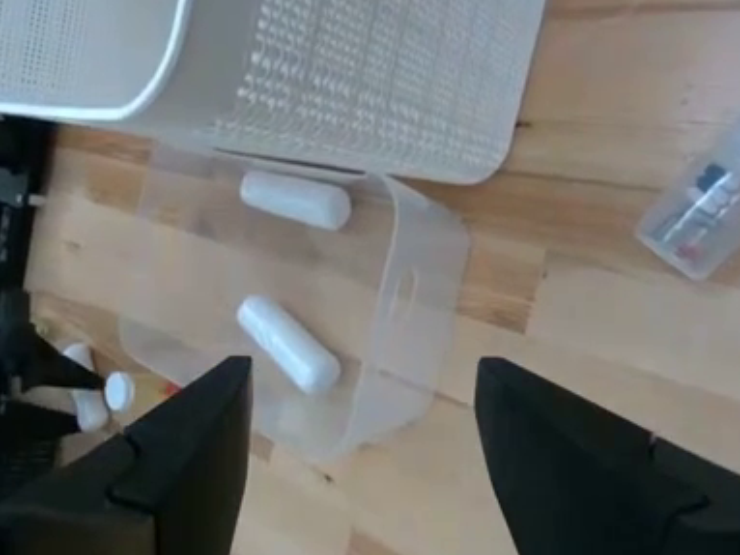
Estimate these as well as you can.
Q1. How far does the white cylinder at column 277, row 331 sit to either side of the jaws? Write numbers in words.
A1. Left three centimetres.

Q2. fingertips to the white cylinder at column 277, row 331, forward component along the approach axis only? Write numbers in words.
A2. Twenty-six centimetres.

